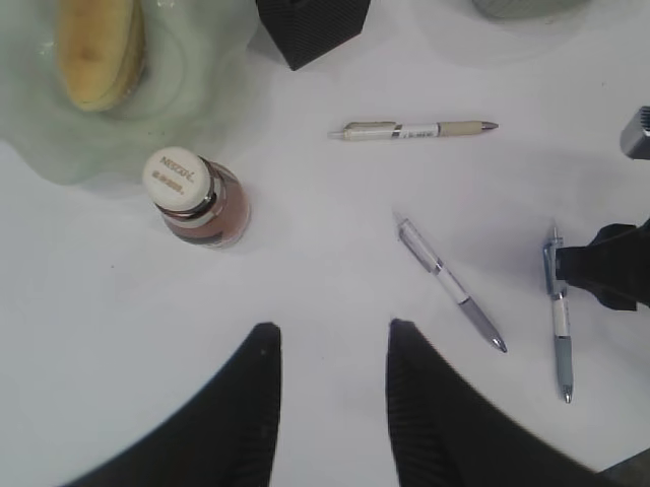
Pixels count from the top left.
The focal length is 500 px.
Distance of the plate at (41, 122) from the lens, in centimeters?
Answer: 38.7cm.
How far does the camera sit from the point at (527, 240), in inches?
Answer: 17.1in.
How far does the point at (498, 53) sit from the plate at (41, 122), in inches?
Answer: 15.1in.
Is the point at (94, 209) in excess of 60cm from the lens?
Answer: No.
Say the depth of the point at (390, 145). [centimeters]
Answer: 43.3cm.
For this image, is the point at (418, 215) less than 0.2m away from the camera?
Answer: No.
